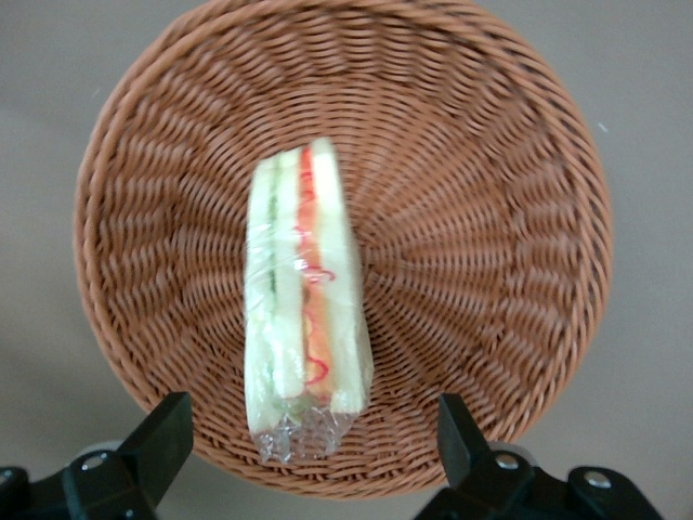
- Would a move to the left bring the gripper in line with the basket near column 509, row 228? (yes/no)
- No.
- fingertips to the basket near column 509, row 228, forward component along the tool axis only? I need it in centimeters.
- Roughly 10.7 centimeters ahead of the tips.
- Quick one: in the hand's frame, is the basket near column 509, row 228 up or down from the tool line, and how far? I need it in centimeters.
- It's 5.9 centimeters up.
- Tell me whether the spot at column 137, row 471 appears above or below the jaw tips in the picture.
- The spot at column 137, row 471 appears below the jaw tips in the picture.
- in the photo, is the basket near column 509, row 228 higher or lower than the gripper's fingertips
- The basket near column 509, row 228 is higher in the photo.
